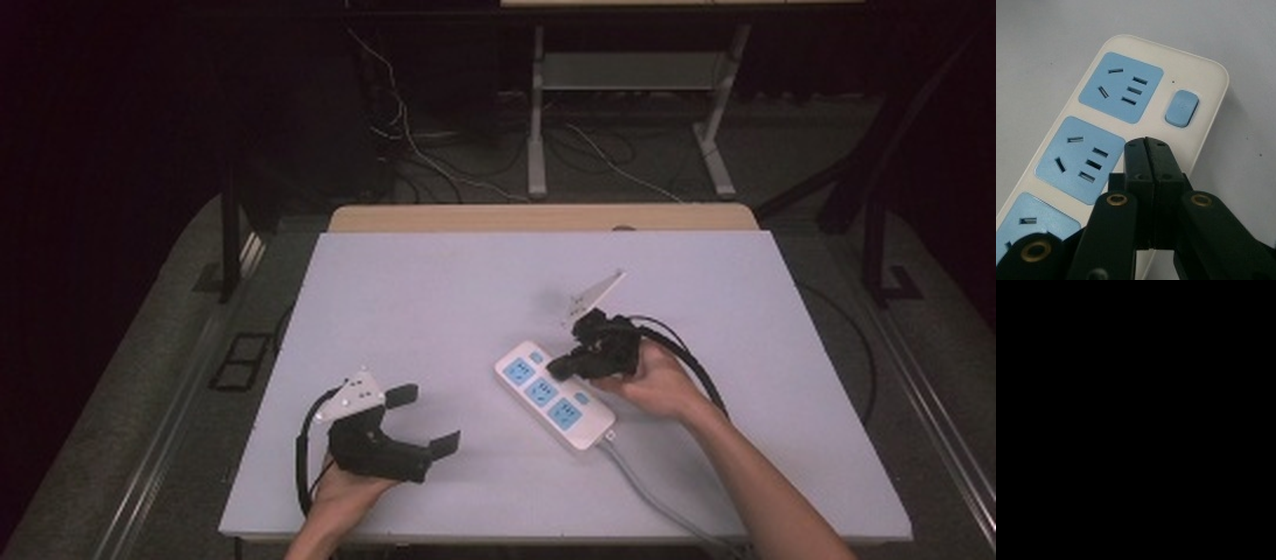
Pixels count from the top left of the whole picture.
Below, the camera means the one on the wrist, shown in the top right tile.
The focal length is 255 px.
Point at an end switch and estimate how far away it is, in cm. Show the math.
Position in the image: (1181, 108)
Endpoints: (1170, 103), (1192, 113)
Size in the image = √((1192 - 1170)² + (113 - 103)²) = 24 px
Actual size ≈ 1.1 cm
Distance = focal length × actual size / size in the image = 255 × 1.1 / 24 = 11.7 cm
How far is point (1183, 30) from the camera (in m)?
0.172
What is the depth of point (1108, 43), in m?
0.140
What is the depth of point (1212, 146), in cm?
14.1
